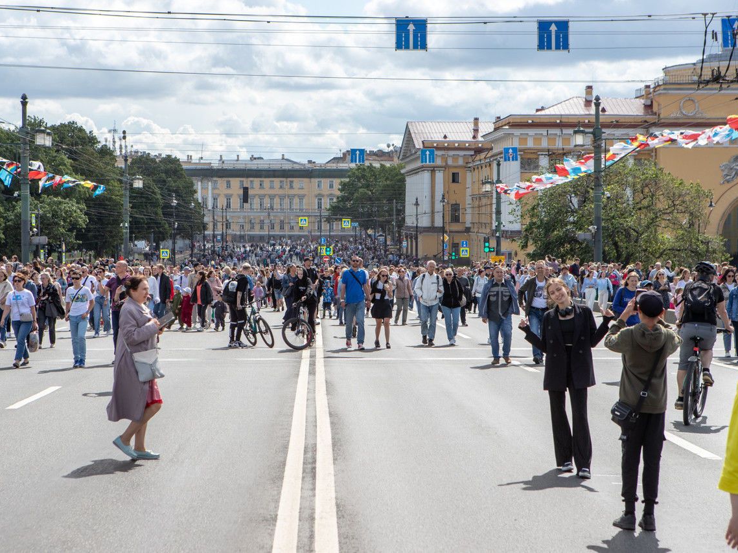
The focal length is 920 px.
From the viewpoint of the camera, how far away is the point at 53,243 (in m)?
67.9

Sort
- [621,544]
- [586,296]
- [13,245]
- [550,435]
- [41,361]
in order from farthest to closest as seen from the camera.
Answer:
1. [13,245]
2. [586,296]
3. [41,361]
4. [550,435]
5. [621,544]

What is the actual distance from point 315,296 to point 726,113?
6393cm

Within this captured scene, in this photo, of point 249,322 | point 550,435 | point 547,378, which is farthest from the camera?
point 249,322

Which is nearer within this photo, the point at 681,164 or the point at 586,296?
the point at 586,296

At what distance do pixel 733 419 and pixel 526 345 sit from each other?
55.0 feet

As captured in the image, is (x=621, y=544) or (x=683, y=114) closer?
(x=621, y=544)

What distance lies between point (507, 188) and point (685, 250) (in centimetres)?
1652

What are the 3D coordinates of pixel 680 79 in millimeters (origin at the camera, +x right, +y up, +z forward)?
(25587, 16147, 75886)

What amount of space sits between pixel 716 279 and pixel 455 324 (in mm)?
5441

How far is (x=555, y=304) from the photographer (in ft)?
25.4

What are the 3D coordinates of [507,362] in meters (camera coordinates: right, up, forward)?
(2.42, -1.51, 16.05)

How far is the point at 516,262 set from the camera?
44145 millimetres

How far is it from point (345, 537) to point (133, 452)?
2915 mm

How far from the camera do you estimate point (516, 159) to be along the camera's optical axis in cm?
7243

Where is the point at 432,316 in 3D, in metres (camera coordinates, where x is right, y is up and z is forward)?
(1.36, -0.87, 19.67)

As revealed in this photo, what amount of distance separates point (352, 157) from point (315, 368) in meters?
53.1

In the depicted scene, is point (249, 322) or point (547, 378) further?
point (249, 322)

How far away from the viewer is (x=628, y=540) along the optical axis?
18.8 feet

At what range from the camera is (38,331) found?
18.1 metres

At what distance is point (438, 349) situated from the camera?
18906 mm

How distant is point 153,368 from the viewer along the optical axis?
7.81 meters

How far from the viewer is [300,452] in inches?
323
